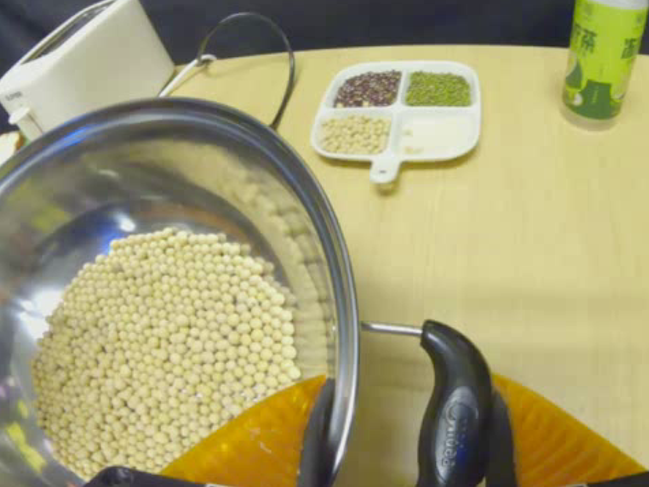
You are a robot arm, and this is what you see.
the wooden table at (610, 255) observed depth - 11 inches.
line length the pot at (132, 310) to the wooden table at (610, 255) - 13 inches.
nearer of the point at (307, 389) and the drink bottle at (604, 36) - The point at (307, 389).
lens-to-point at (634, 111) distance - 14 inches.
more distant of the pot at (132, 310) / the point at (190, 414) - The pot at (132, 310).
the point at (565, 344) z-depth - 10 inches.
